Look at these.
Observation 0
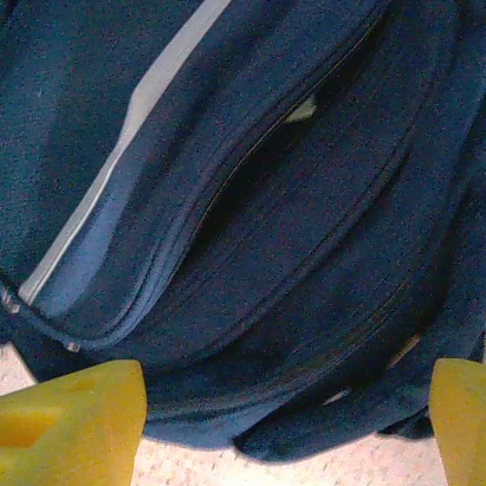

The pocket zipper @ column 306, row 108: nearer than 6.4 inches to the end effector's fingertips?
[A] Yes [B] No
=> A
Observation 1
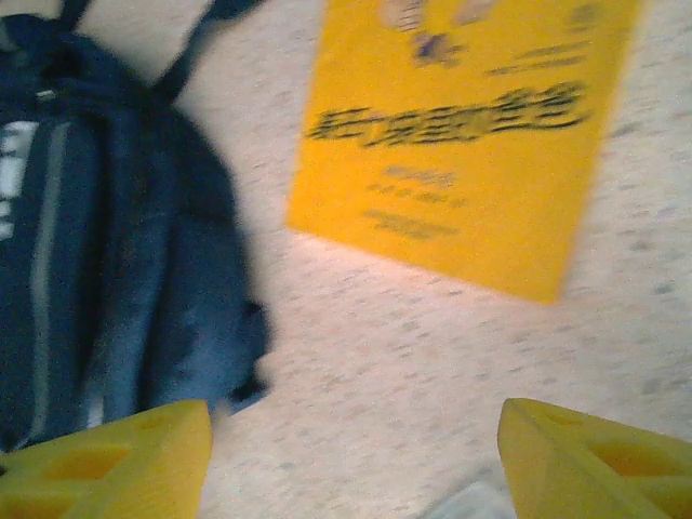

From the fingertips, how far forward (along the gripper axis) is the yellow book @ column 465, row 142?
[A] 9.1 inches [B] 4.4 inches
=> B
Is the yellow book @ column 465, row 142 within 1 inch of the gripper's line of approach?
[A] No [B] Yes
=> A
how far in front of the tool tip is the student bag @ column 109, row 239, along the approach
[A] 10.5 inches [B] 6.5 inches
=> B
